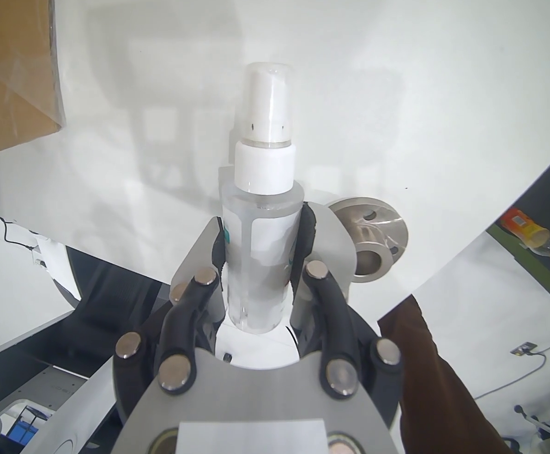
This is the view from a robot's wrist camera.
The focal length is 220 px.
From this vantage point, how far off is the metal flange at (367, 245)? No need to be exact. 5 inches
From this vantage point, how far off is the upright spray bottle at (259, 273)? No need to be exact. 4 inches
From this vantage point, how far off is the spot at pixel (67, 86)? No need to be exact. 4 inches
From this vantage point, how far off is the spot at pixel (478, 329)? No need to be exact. 45 inches
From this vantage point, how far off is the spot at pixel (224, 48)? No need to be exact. 4 inches
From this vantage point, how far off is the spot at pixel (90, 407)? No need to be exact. 14 inches
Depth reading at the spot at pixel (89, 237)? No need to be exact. 6 inches
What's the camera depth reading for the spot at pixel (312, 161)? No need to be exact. 5 inches
